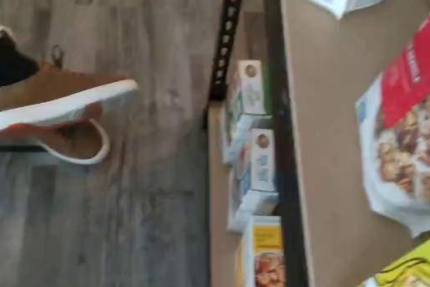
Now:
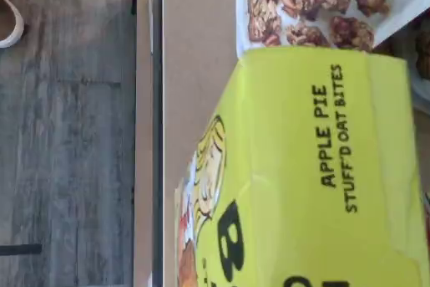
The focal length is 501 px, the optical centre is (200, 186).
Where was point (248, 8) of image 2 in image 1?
[378, 155]
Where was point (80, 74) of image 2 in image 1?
[157, 185]
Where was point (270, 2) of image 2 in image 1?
[405, 152]
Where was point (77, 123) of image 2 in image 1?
[154, 230]
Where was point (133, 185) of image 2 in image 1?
out of view
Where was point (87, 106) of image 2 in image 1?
[163, 215]
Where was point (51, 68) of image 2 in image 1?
[131, 181]
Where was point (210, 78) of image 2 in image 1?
[344, 210]
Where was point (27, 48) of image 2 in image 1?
[110, 164]
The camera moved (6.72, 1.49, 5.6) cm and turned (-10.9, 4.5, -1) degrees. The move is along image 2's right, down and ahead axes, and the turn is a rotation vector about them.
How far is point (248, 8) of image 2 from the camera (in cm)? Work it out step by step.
Same point in image 1: (378, 155)
Lens distortion: small
Without the rotation = (378, 155) rotated by (10.9, -4.5, 1) degrees = (341, 62)
Shift in x = 341 - 248 = 93 px
Pixels from centre = 341 - 200 = 141 px
Depth = (focal length × move right - pixels from centre × move ahead) / shift = (501 × 6.72 - 141 × 5.6) / 93 = (3366.72 - 789.6) / 93 = 2577.12 / 93 = 27.7 cm
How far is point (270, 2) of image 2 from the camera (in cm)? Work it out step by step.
Same point in image 1: (405, 152)
Lens distortion: small
Without the rotation = (405, 152) rotated by (10.9, -4.5, 1) degrees = (367, 60)
Shift in x = 367 - 270 = 97 px
Pixels from centre = 367 - 200 = 167 px
Depth = (focal length × move right - pixels from centre × move ahead) / shift = (501 × 6.72 - 167 × 5.6) / 97 = (3366.72 - 935.2) / 97 = 2431.52 / 97 = 25.1 cm
